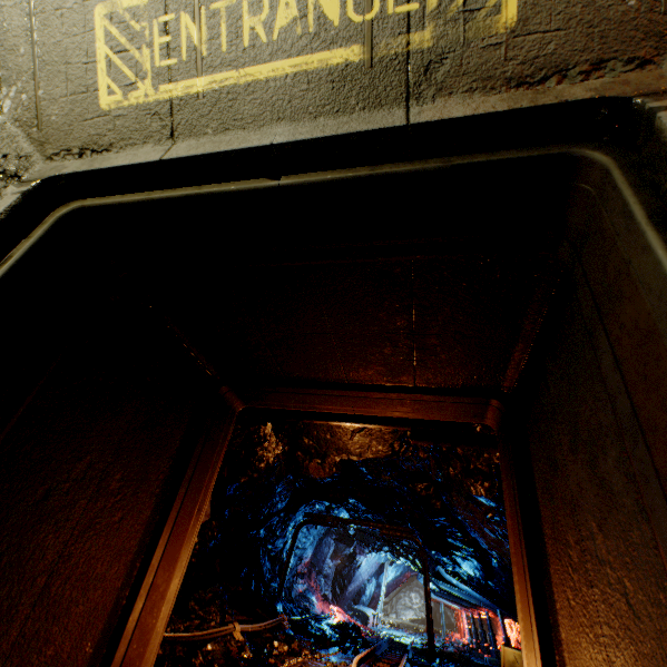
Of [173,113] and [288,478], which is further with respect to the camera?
[288,478]

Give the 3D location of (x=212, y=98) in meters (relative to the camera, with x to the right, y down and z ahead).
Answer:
(-0.43, -0.84, 1.25)

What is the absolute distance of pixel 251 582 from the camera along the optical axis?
10958 millimetres

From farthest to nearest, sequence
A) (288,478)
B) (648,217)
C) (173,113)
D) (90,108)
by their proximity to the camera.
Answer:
(288,478), (90,108), (173,113), (648,217)

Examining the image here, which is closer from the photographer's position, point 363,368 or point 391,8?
point 391,8

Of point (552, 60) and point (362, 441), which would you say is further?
point (362, 441)

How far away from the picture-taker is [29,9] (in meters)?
1.42

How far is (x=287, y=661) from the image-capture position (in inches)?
266

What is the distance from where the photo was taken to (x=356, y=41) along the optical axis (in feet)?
3.68

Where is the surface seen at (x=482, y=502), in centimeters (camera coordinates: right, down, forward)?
(313, 356, 759)

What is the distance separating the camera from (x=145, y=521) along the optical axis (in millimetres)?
1931

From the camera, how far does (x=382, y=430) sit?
29.3 ft

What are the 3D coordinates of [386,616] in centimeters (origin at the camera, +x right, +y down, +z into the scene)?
(495, 2640, 3350)

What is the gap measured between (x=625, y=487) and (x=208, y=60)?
6.03 feet

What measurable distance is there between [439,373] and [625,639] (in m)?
1.27

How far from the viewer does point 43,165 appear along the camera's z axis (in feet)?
4.79

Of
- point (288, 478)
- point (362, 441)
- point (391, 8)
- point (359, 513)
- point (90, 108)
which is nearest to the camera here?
point (391, 8)

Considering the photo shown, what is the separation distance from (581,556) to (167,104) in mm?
2131

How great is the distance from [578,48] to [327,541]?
22460 millimetres

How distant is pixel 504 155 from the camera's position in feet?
3.41

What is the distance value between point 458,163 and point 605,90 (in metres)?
0.38

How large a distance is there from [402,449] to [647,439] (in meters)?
8.97

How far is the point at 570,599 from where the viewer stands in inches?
50.3
